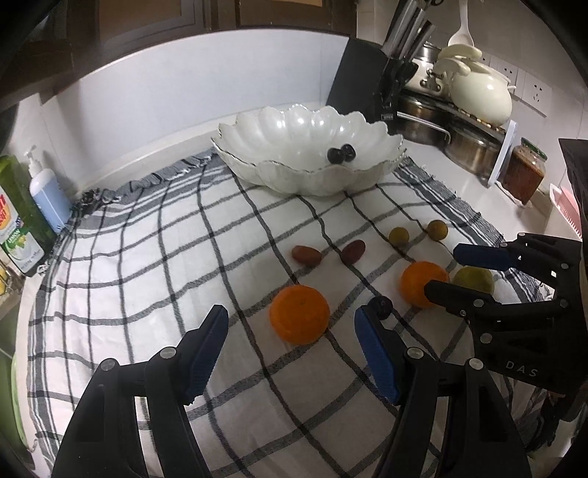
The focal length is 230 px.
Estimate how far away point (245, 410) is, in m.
0.130
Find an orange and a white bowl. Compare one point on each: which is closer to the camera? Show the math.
Orange: at (299, 314), depth: about 15.1 cm
White bowl: at (294, 177), depth: about 22.4 cm
Comparison: 15.1 < 22.4
Closer to the camera: orange
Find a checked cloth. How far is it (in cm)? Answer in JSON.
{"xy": [147, 265], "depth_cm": 21.9}
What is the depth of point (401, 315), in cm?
17.8
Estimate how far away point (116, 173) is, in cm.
31.1
